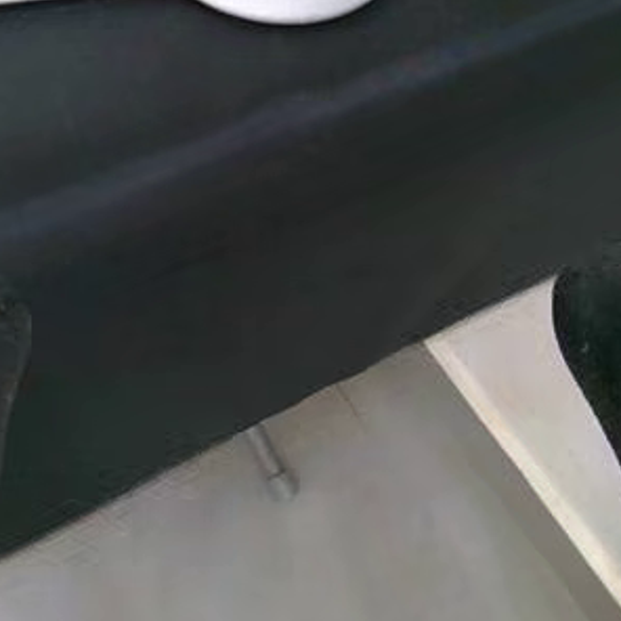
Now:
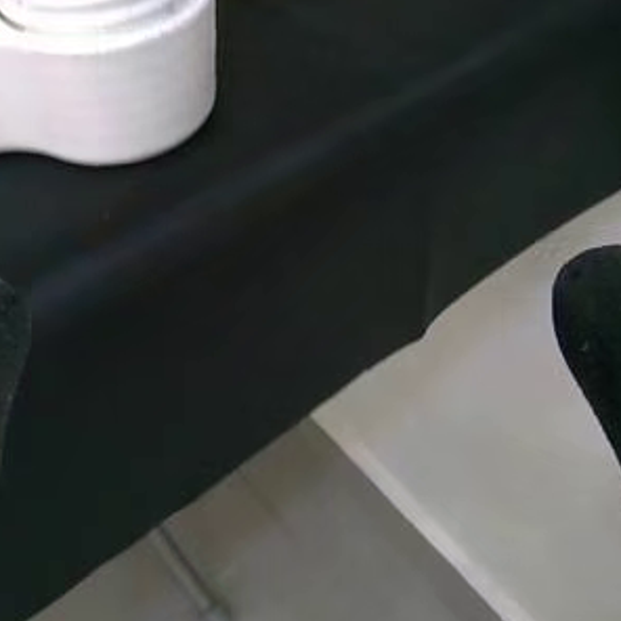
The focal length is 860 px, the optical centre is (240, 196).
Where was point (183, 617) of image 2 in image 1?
[250, 480]
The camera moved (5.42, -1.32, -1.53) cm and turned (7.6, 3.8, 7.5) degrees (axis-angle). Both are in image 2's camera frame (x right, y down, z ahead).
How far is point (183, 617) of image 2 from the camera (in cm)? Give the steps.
Match in image 1: (250, 480)
Lens distortion: small
Without the rotation = (250, 480) rotated by (-7.6, -3.8, -7.5) degrees = (239, 613)
Shift in x = 239 - 183 = 56 px
Pixels from centre = 239 - 240 = -1 px
Depth = (focal length * move right - pixels from centre * move ahead) / shift = (860 * 5.42 - (-1) * (-1.53)) / 56 = (4661.2 - 1.53) / 56 = 4659.67 / 56 = 83.2 cm
